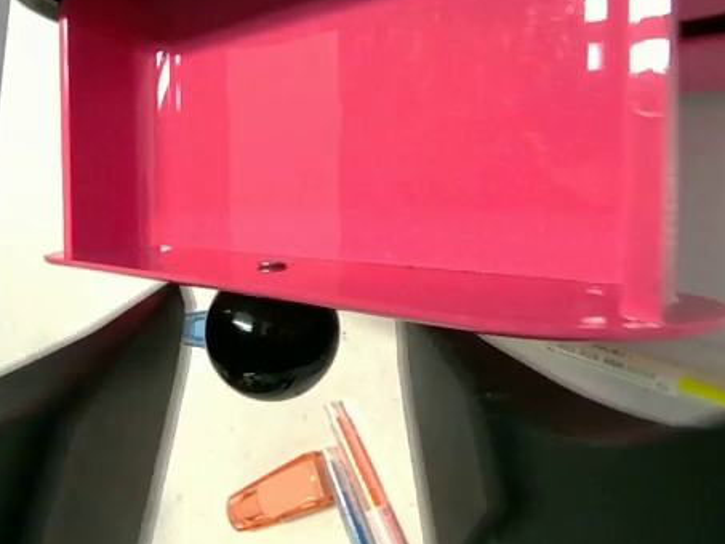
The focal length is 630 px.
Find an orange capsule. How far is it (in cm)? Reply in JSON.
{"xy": [293, 490], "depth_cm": 32.0}
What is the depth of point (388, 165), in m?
0.140
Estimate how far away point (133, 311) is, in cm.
12.2
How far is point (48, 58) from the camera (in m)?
0.626
